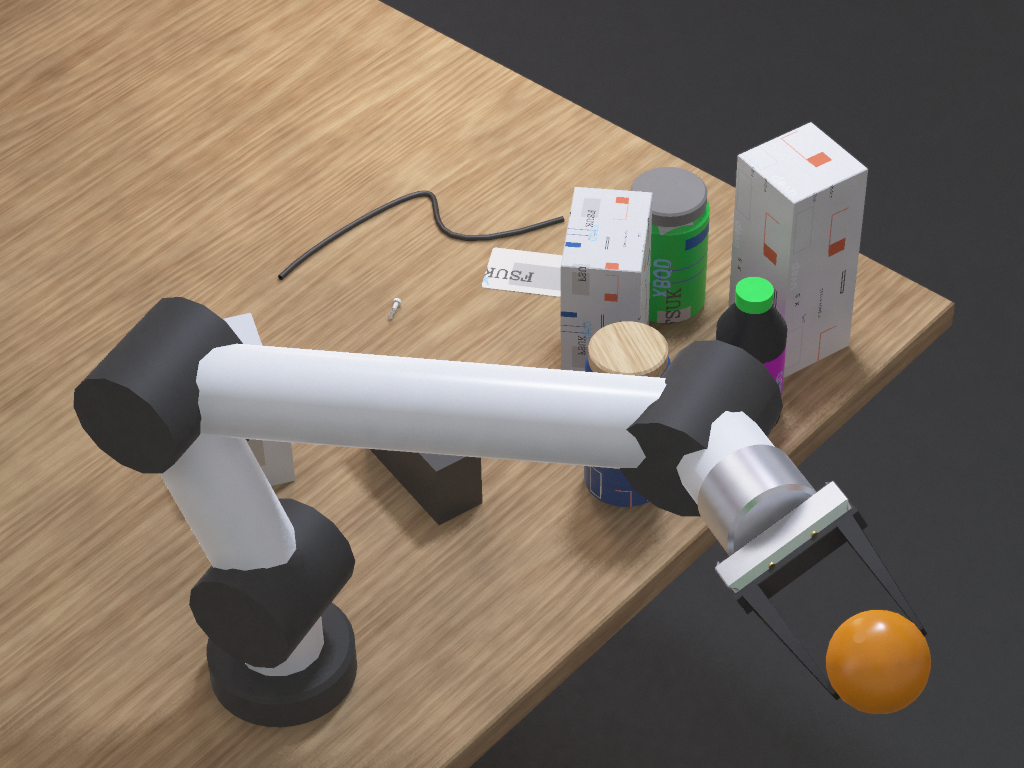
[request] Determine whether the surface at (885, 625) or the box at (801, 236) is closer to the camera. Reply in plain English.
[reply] Out of the surface at (885, 625) and the box at (801, 236), closest to the camera is the surface at (885, 625).
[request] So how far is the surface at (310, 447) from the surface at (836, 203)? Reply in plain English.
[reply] The surface at (836, 203) lies at a distance from the surface at (310, 447) of about 0.47m.
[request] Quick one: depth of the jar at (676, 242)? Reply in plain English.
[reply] The distance between the lens and the jar at (676, 242) is 2.09m.
